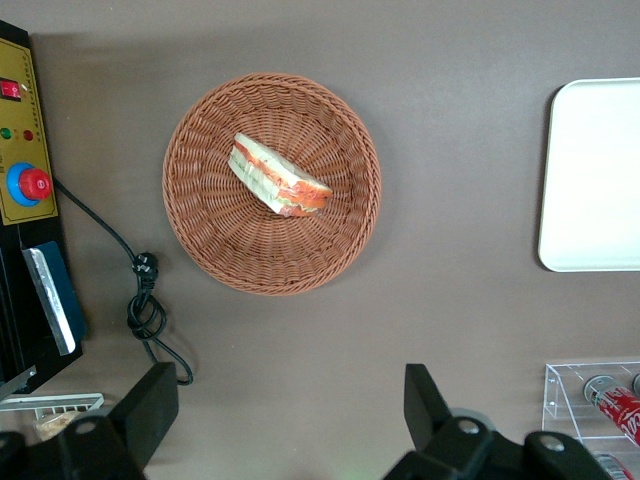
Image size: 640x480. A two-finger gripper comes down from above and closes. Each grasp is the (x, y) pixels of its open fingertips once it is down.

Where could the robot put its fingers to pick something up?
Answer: [[124, 308], [174, 309]]

